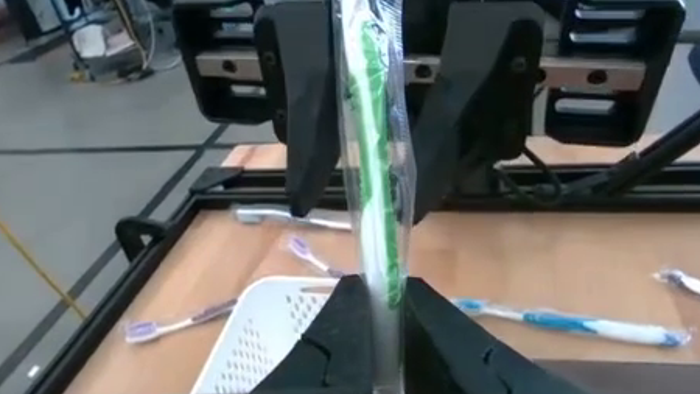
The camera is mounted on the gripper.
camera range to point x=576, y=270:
0.479 meters
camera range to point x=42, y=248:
2.159 meters
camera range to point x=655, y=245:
0.488 meters
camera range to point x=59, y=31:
5.181 meters
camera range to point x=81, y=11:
4.205 meters
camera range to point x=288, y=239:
0.585 meters
